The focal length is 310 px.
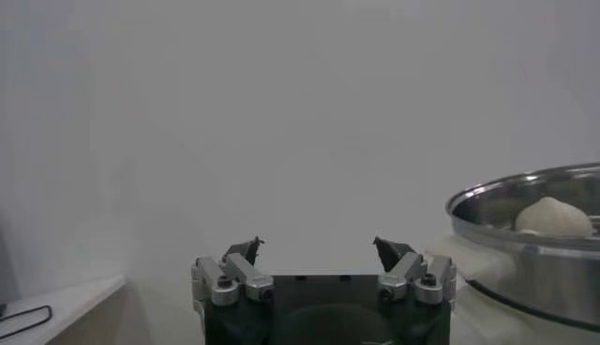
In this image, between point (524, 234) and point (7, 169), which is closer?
point (524, 234)

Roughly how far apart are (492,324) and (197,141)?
554 mm

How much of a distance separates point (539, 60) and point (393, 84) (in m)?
0.285

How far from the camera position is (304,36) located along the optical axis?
1.950ft

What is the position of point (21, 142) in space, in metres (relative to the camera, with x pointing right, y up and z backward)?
(-0.566, 0.062, -0.616)

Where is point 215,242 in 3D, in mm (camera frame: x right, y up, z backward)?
(-183, -145, -652)

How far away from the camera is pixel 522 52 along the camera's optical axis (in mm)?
592

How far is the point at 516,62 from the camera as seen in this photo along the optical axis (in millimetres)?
595

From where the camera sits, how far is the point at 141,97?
1.996ft

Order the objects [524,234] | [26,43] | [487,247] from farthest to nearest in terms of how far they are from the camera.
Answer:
[26,43]
[487,247]
[524,234]

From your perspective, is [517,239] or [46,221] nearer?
[517,239]

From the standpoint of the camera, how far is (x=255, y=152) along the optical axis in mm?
626

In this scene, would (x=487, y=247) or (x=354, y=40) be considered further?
(x=354, y=40)

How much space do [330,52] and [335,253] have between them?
0.412m

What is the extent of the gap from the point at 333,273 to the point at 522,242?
1.498 feet

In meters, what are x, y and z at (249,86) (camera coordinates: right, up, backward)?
(-0.102, 0.171, -0.607)

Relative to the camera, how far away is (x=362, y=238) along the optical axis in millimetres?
655

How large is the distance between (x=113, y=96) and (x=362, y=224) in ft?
1.857

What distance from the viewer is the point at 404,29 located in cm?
59.1

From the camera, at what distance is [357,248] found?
25.92 inches

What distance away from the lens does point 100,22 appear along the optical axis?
1.929 feet

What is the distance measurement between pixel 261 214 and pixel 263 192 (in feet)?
0.152

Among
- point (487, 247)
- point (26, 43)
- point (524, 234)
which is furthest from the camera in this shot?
point (26, 43)
